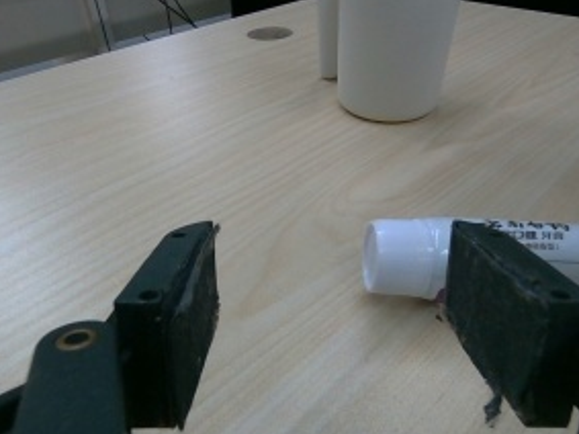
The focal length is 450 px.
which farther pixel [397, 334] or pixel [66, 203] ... Pixel [66, 203].
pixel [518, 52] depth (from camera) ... 15 in.
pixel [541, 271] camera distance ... 3 in.
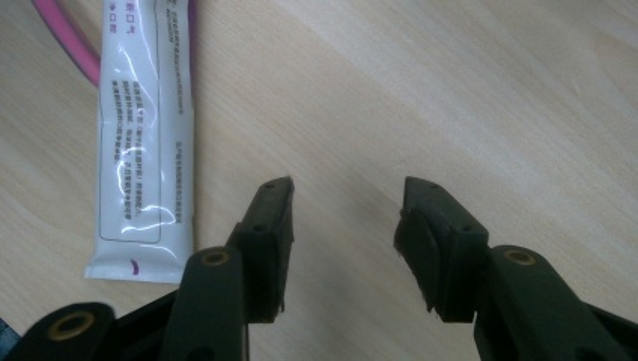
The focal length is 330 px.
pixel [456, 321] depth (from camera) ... 3 in.
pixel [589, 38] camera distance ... 5 in.
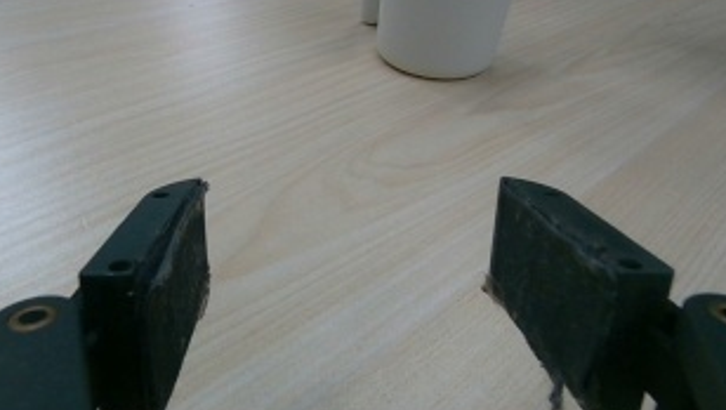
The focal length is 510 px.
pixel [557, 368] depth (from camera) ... 3 in.
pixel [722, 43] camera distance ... 14 in.
